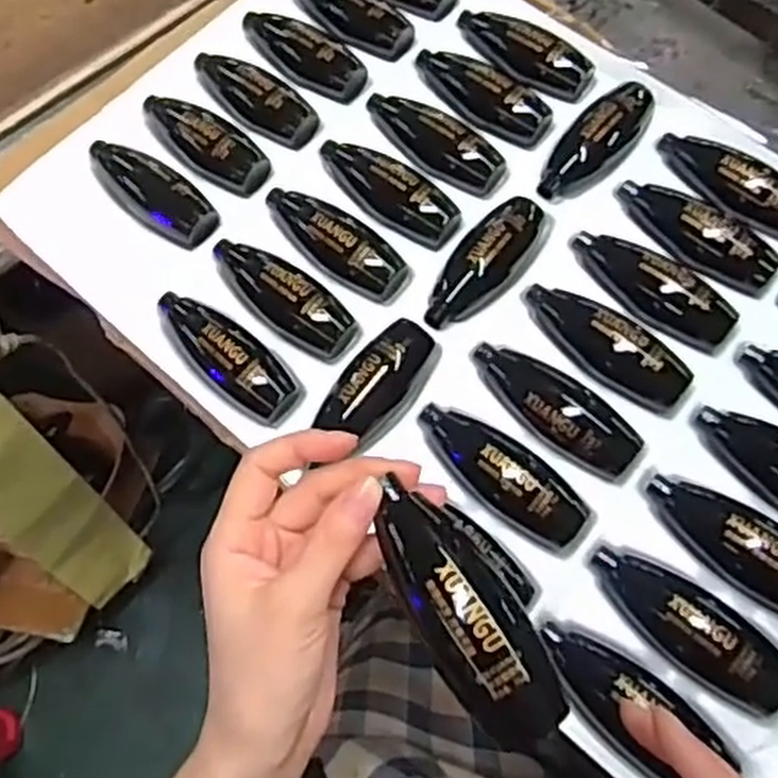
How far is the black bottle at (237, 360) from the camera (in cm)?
49.0
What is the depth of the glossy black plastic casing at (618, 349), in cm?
47.8
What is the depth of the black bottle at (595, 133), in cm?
54.1
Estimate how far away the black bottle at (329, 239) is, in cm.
51.8
